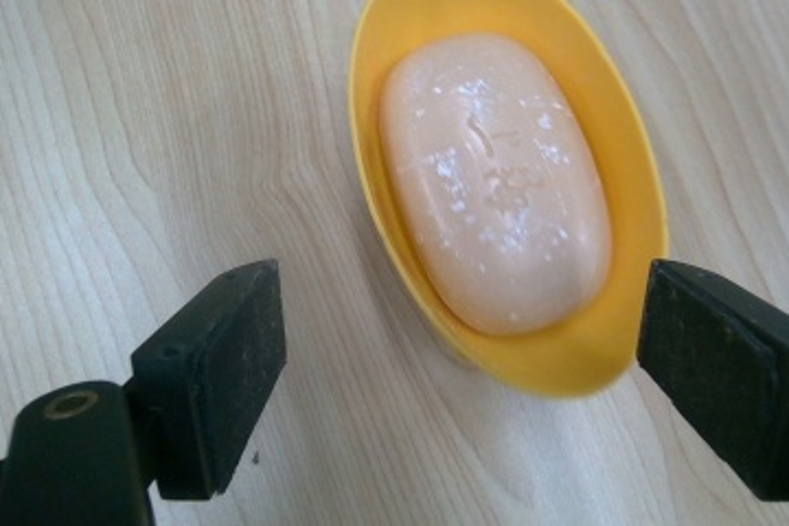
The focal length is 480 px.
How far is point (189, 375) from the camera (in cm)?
6.5
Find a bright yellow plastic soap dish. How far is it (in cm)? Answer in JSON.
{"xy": [562, 360], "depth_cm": 12.8}
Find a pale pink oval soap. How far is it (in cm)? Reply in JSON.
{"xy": [494, 176], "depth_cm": 12.7}
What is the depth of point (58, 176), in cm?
18.2
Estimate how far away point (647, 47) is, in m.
0.183
